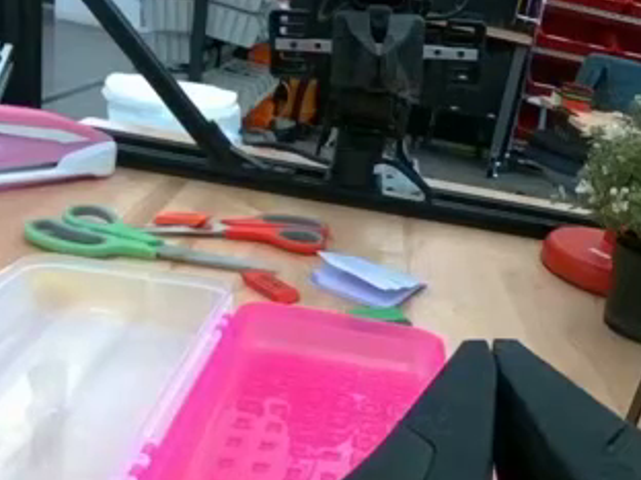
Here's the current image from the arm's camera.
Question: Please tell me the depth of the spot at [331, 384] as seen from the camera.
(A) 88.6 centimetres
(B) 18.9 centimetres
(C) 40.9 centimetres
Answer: C

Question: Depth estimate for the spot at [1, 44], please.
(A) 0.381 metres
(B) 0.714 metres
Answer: B

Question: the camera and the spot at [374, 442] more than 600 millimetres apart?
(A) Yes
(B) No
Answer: B

